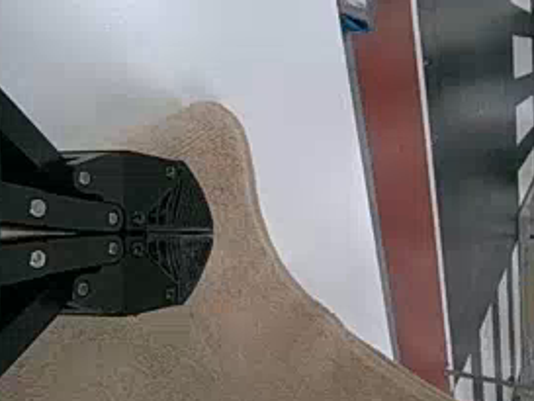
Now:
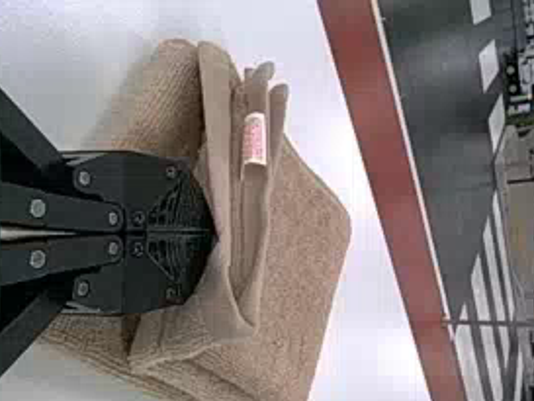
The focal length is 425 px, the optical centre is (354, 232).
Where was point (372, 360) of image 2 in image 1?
out of view
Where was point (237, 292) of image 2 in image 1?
moved
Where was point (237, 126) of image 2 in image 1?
moved
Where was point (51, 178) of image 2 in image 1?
on the gripper
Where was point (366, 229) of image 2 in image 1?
[365, 285]
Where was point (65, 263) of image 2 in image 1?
on the gripper
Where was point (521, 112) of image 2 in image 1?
out of view
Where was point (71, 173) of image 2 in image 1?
on the gripper
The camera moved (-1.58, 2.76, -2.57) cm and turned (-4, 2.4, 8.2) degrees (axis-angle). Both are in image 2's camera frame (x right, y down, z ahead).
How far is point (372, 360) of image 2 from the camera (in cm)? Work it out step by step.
Same point in image 1: out of view, so can't triangulate
Estimated depth ≈ 47.9 cm
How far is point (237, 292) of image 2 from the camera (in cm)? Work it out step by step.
Same point in image 1: it moved, so can't triangulate
Estimated depth ≈ 22.3 cm
